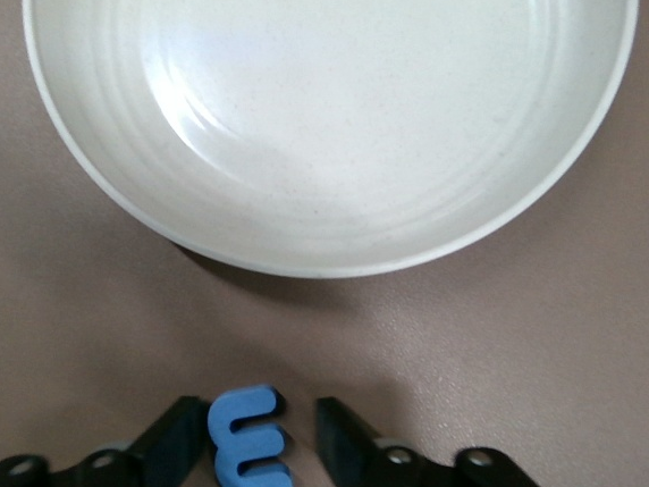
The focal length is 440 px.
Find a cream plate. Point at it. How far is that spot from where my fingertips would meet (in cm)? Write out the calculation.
Where the fingertips would meet: pixel (259, 410), depth ≈ 16.4 cm
Cream plate: pixel (320, 112), depth ≈ 15.8 cm
Ahead = object depth − fingertip depth = 15.8 − 16.4 = -0.6 cm
Right of the fingertips ≈ 2.2 cm
Down from the fingertips ≈ -10.9 cm
Distance = √(ahead² + right² + down²) = √((-0.6)² + 2.2² + (-10.9)²) = 11.1 cm
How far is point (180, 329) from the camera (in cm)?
15.5
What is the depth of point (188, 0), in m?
0.16
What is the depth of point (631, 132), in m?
0.16
